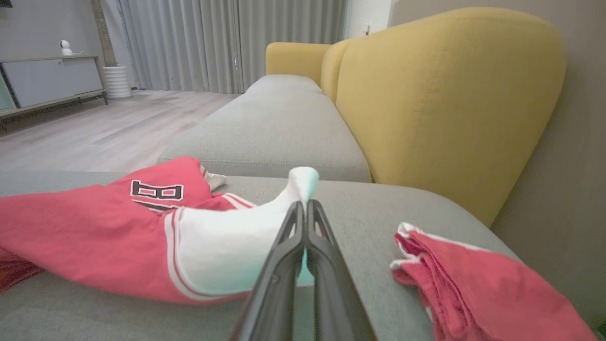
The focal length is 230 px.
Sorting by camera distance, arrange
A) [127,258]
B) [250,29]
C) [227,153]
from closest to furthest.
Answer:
[127,258]
[227,153]
[250,29]

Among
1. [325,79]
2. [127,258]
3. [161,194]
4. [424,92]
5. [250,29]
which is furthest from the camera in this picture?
[250,29]

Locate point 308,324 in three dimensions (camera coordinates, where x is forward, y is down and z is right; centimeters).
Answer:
(18.1, 10.5, 0.4)

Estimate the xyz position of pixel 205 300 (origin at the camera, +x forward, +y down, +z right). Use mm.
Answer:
(157, 75, -66)

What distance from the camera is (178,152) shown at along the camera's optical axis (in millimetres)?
569

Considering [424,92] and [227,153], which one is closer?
[424,92]

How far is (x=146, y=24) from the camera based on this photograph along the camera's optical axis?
299.6 cm

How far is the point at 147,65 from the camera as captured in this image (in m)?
3.23

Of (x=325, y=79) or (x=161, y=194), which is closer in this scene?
(x=161, y=194)

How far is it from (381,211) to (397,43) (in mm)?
483

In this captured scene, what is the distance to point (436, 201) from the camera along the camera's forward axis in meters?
0.39

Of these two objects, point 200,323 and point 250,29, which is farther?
point 250,29

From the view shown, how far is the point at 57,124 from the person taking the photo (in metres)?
1.79

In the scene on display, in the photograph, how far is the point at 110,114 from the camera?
2111 mm

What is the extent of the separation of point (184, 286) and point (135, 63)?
4.24m

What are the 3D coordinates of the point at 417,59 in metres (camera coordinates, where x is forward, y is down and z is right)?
(0.471, -0.266, 0.234)

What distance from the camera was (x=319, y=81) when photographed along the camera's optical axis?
8.328 feet

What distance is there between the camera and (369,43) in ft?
2.82

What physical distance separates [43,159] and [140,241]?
174.2 centimetres

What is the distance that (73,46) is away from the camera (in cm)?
225.2

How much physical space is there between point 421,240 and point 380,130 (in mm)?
461

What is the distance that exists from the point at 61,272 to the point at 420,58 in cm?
61.1
